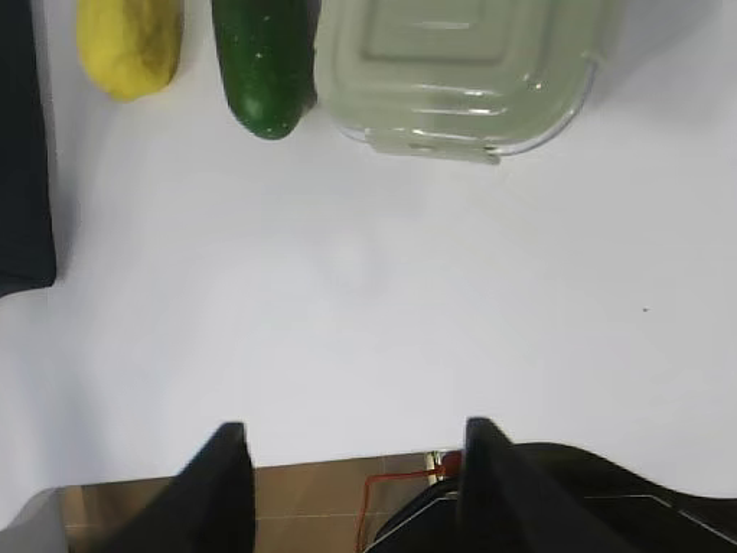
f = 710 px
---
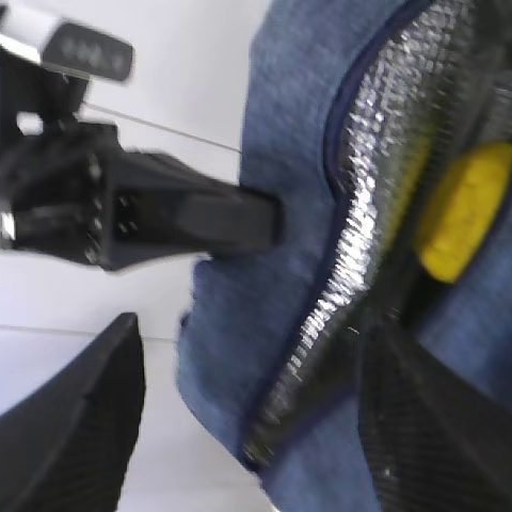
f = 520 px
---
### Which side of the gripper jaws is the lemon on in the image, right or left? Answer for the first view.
Left

